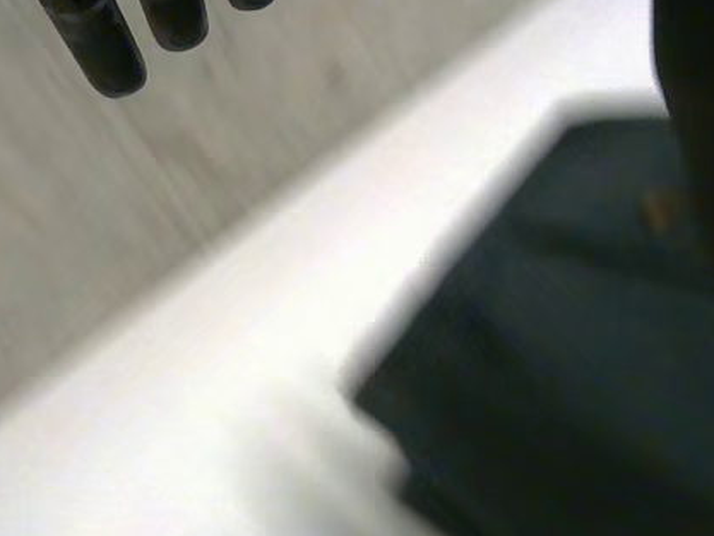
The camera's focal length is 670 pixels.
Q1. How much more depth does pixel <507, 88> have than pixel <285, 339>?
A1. 14 cm

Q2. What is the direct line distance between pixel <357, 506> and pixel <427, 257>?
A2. 16 cm

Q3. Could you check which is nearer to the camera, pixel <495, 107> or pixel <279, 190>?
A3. Pixel <495, 107>

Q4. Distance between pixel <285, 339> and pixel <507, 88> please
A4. 29 cm

